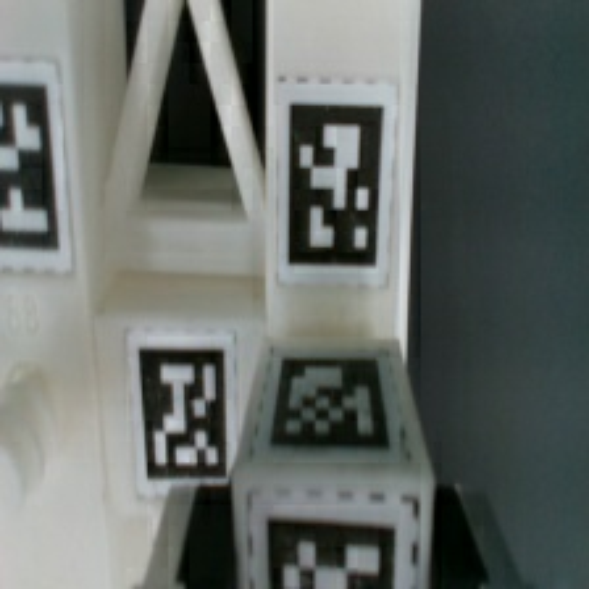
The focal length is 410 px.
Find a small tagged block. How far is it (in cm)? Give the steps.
Location: (182, 385)
Opposite edges: (135, 412), (232, 412)
Apparent size = 232 - 135 = 97 px
Physical size ≈ 2.4 cm
Depth = focal length * physical size / apparent size = 410 * 2.4 / 97 = 10.1 cm
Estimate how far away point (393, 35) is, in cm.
8.9
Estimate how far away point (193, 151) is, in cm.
13.6
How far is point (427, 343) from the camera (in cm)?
20.7
